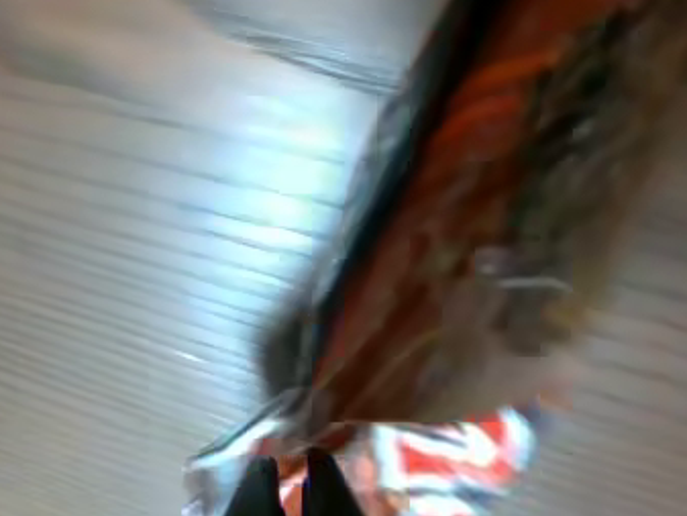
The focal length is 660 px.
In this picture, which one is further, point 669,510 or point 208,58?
point 669,510

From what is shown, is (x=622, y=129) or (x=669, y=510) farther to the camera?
(x=669, y=510)

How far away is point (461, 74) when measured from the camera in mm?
90

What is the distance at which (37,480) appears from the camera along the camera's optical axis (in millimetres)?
170

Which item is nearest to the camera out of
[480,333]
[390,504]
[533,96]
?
[533,96]

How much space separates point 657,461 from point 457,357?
42 mm

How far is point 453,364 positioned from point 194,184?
0.052 metres

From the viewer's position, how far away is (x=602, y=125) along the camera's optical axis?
89mm

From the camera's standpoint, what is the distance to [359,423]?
11.4 cm

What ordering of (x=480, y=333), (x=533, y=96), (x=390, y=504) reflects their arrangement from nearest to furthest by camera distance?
(x=533, y=96), (x=480, y=333), (x=390, y=504)

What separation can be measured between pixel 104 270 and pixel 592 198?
0.278ft

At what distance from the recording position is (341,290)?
0.371 feet

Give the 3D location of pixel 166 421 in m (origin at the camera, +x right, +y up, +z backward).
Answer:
(-0.040, -0.036, -0.144)

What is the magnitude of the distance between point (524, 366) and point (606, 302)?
0.017 metres

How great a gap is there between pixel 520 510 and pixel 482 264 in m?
0.061

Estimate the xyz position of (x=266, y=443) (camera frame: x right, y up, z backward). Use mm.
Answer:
(-16, -38, -133)

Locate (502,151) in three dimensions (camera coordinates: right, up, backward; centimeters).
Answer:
(2.1, 1.4, -9.2)

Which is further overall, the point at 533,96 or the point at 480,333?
the point at 480,333

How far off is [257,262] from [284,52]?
1.45 inches

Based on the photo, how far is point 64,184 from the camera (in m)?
0.113

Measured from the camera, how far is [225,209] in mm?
109

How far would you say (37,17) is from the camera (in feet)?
0.317

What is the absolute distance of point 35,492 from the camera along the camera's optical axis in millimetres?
174
